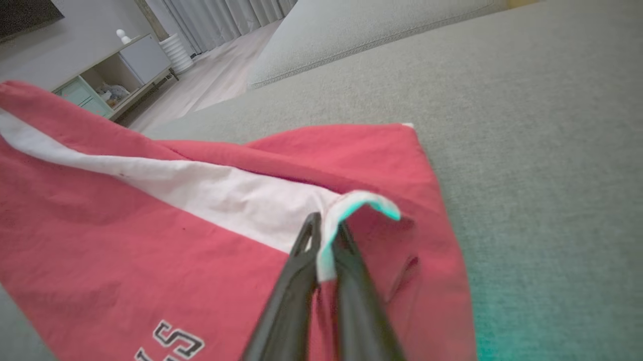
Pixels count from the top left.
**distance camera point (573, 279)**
Somewhere near 9.0 centimetres.

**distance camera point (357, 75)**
Somewhere near 25.1 centimetres.

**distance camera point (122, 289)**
Somewhere near 13.0 centimetres.

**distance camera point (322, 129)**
Somewhere near 15.8 centimetres.

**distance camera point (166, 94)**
Somewhere near 250.6 centimetres.

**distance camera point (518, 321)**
Somewhere near 8.9 centimetres.

